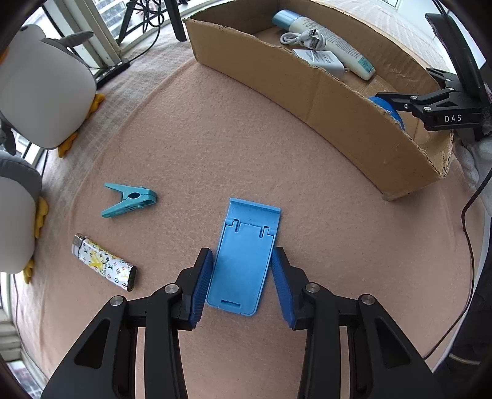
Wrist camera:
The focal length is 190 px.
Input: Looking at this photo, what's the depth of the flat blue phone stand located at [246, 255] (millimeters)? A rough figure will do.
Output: 115
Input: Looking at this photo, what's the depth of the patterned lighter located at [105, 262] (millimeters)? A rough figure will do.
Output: 112
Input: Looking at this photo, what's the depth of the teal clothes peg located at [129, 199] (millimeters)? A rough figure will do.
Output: 120
